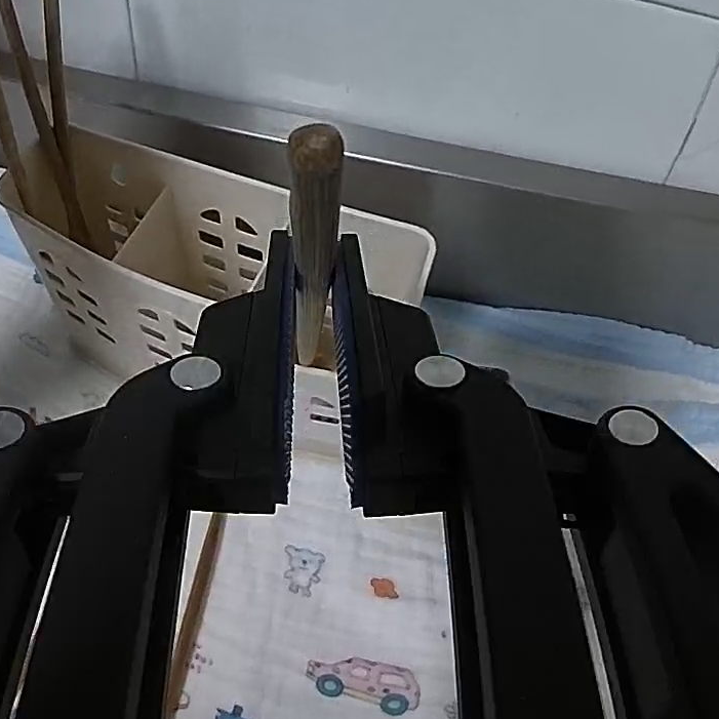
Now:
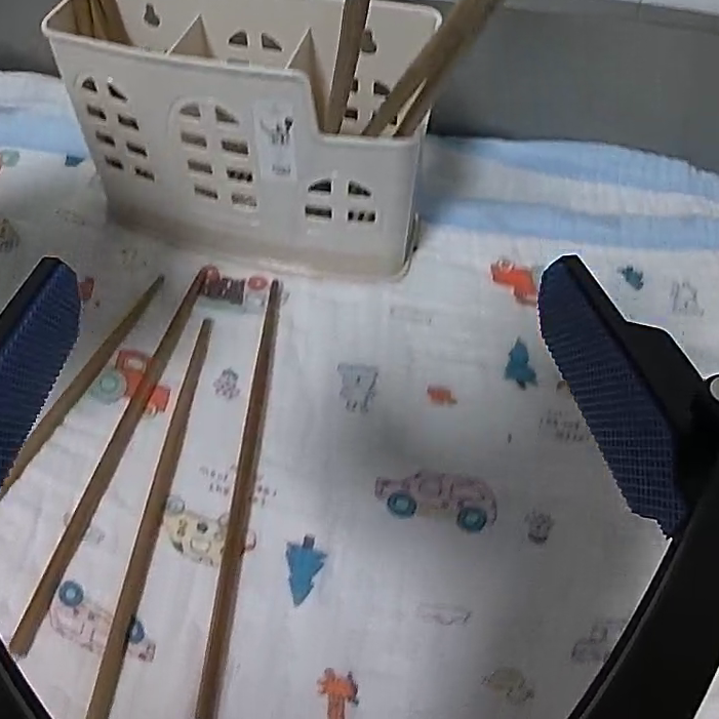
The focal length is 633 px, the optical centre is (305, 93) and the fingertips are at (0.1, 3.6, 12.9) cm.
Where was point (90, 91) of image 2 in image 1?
[47, 261]
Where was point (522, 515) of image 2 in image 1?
[442, 705]
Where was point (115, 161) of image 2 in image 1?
[76, 316]
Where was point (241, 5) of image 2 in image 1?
[214, 186]
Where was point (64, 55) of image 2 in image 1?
[18, 224]
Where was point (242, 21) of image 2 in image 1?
[215, 200]
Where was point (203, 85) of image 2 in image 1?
[161, 300]
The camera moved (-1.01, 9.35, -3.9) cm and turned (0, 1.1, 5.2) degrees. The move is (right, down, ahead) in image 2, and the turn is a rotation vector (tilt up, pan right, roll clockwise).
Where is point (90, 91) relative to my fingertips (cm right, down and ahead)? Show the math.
Match in image 1: (47, 261)
Lens distortion: too large to triangulate
Depth ≈ 31.8 cm
Right of the camera ≈ -11.2 cm
Down from the camera ≈ -0.1 cm
Offset = (right, down, depth) − fingertips = (-11.2, -0.1, 31.8) − (0.1, 3.6, 12.9) = (-11.3, -3.7, 18.9) cm
Would the fingertips close on that exact spot? no
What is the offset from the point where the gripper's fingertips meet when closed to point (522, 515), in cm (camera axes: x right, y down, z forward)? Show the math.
Match in image 1: (442, 705)
Lens distortion: too large to triangulate
Depth ≈ 22.8 cm
Right of the camera ≈ 9.9 cm
Down from the camera ≈ 19.2 cm
Offset = (right, down, depth) − fingertips = (9.9, 19.2, 22.8) − (0.1, 3.6, 12.9) = (9.8, 15.6, 9.9) cm
Would the fingertips close on that exact spot? no
